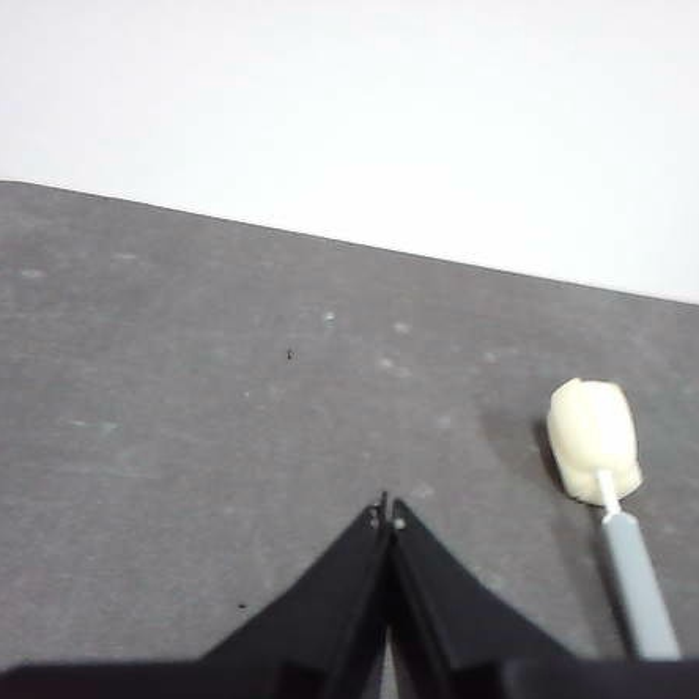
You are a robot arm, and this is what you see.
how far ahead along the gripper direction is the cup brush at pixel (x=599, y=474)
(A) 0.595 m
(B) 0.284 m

(B) 0.284 m

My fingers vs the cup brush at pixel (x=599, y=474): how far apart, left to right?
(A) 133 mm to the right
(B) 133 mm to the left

(A) 133 mm to the right

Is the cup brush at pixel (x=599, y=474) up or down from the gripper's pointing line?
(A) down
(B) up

(A) down

